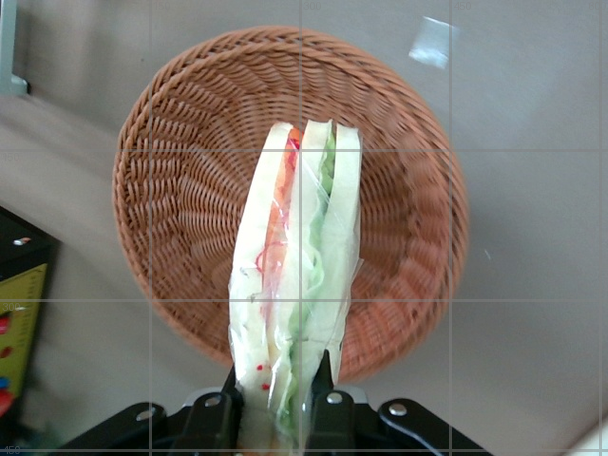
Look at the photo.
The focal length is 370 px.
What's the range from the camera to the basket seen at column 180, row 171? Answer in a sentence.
The camera sees the basket seen at column 180, row 171 at a depth of 35.1 cm.
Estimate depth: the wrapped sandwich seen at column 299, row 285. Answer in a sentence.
The z-distance from the camera to the wrapped sandwich seen at column 299, row 285 is 14.0 cm.
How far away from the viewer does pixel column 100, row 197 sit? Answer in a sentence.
The distance from the camera to pixel column 100, row 197 is 39.4 cm.
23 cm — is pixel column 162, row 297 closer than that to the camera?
No.
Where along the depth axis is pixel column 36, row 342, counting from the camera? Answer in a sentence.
Pixel column 36, row 342 is at a depth of 48.7 cm.
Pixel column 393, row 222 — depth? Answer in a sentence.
Pixel column 393, row 222 sits 31.6 cm from the camera.
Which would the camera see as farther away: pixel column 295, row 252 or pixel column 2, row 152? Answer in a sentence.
Comparing pixel column 295, row 252 with pixel column 2, row 152, the object at greater depth is pixel column 2, row 152.
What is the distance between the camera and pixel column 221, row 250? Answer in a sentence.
Measured from the camera, pixel column 221, row 250 is 36.0 cm away.
